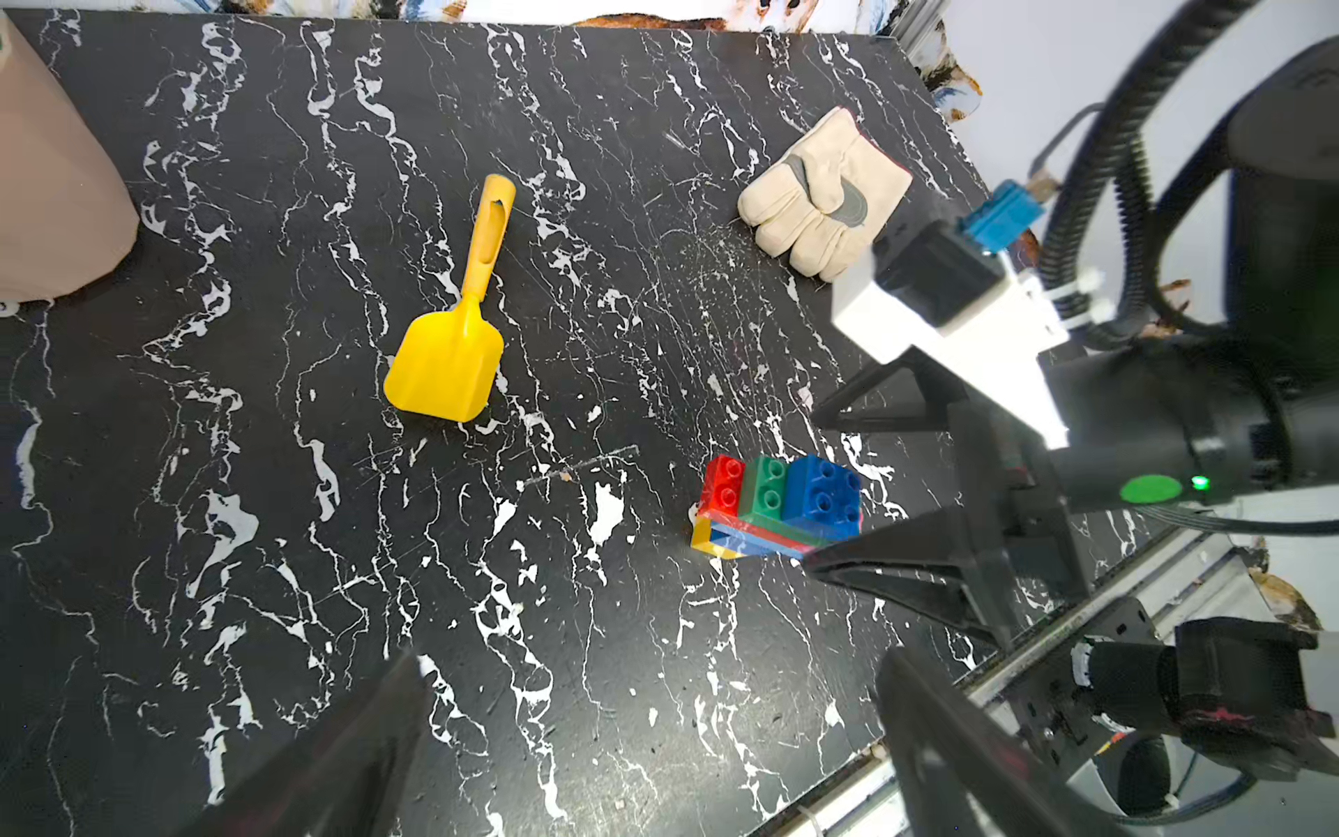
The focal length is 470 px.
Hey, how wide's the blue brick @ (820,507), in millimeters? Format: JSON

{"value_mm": 37}

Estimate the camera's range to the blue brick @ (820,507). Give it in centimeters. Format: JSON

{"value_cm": 22.8}

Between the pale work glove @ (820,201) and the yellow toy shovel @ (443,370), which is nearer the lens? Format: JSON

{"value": "yellow toy shovel"}

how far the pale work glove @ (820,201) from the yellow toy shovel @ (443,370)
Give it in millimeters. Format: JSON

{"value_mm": 418}

